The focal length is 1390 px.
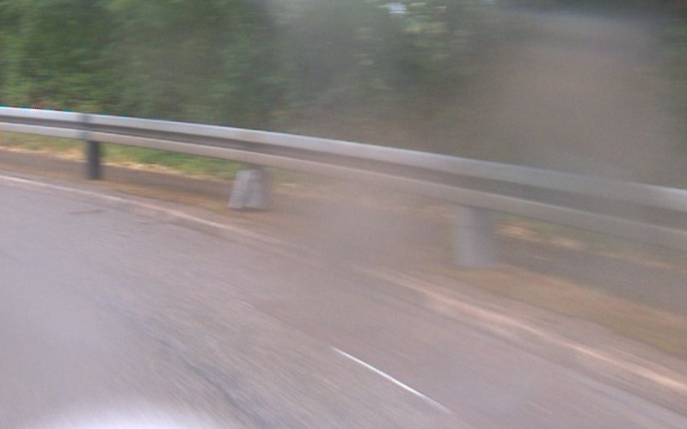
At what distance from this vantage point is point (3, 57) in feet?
76.1

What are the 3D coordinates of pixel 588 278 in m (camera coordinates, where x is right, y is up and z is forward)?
(1.55, -0.38, 9.01)

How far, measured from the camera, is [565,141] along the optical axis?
1341 centimetres

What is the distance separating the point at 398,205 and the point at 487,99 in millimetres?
1994

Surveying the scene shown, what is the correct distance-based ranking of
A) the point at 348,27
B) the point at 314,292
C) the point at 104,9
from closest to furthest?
the point at 314,292, the point at 348,27, the point at 104,9

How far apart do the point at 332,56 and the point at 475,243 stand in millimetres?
8363

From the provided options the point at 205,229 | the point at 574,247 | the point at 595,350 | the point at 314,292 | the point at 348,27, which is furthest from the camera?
the point at 348,27

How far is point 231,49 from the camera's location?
2143cm

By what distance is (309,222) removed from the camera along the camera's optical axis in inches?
471

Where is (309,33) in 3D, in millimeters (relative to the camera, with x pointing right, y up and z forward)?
(-419, 2164, 17287)

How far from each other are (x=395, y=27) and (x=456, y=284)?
27.9 feet

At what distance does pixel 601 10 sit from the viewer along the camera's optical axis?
43.9 feet

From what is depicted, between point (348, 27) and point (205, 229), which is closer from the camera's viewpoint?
point (205, 229)

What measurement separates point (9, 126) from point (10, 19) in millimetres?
7196

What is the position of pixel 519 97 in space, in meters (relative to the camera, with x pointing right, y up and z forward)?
(1.82, 1.15, 14.48)

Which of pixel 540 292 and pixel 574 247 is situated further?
pixel 574 247

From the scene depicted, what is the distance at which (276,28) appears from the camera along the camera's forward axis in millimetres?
19679

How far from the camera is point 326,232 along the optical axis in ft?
37.2

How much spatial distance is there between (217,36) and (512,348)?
14.2m

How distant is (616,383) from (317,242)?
4.38 metres

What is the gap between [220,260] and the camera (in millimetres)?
11037

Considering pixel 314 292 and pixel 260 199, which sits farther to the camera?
pixel 260 199

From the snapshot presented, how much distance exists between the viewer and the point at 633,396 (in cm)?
661
